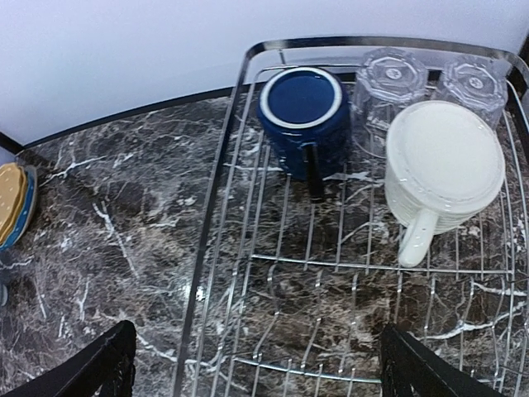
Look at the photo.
> How far off is the cream ribbed mug located at (445, 161) from the hand's fingertips in cm? Number only.
18.0
> How far off is the dark navy mug located at (301, 103) from the hand's fingertips in cm? Number only.
19.3
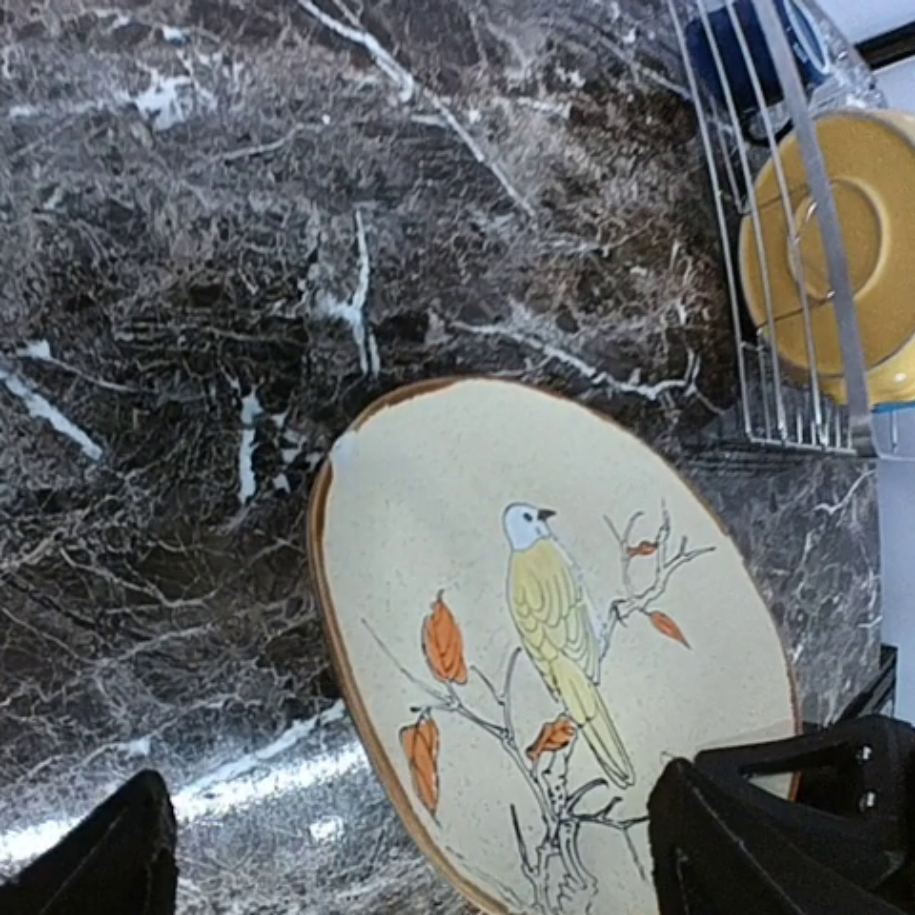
> How far off is the rack located at (797, 248) from the hand's fingertips in cm? Number only.
40.2
> How far off is the yellow plate located at (874, 239) from the hand's fingertips in cm? Number only.
38.3
